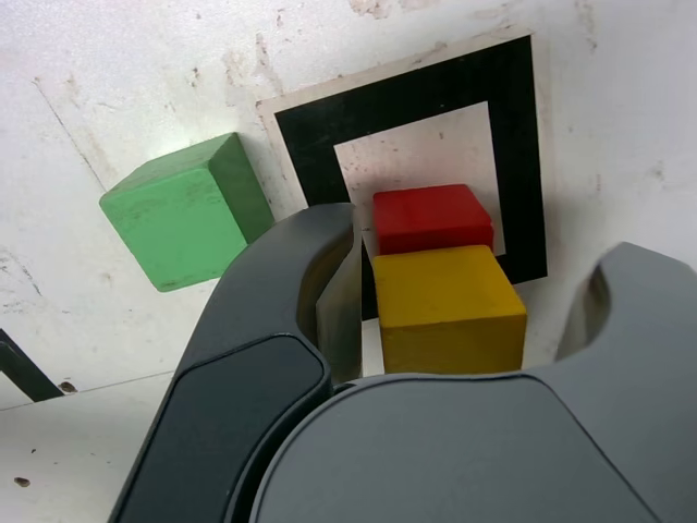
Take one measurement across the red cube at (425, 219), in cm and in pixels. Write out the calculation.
Physical size ≈ 4.1 cm
Edges: (374, 221), (489, 217)
Apparent size = √((489 − 374)² + (221 − 217)²) = 115 px
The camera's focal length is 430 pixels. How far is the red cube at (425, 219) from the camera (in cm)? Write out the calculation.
Distance = focal length × physical size / apparent size = 430 × 4.1 / 115 = 15.3 cm
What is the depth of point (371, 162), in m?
0.173
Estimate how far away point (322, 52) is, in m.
0.152
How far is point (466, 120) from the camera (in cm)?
16.4
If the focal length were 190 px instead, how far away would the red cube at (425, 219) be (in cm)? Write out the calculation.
Distance = focal length × physical size / apparent size = 190 × 4.1 / 115 = 6.8 cm
